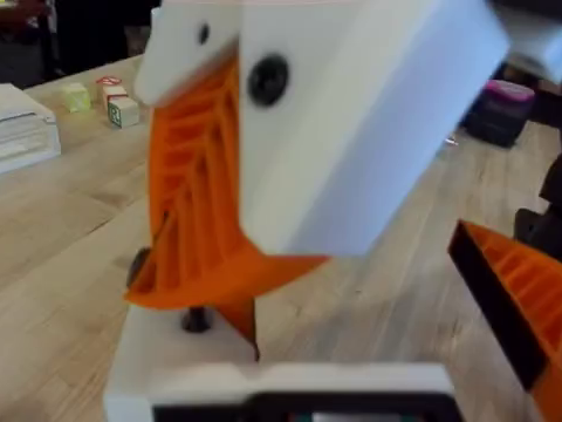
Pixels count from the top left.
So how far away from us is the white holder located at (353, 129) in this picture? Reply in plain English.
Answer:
The depth of the white holder located at (353, 129) is 8.0 cm.
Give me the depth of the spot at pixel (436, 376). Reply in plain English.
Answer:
The spot at pixel (436, 376) lies at roughly 8.3 cm from the camera.
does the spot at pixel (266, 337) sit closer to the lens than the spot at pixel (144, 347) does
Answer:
no
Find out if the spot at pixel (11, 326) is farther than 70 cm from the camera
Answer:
no
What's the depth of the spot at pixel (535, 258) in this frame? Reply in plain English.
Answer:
From where the picture was taken, the spot at pixel (535, 258) is about 14.0 cm away.
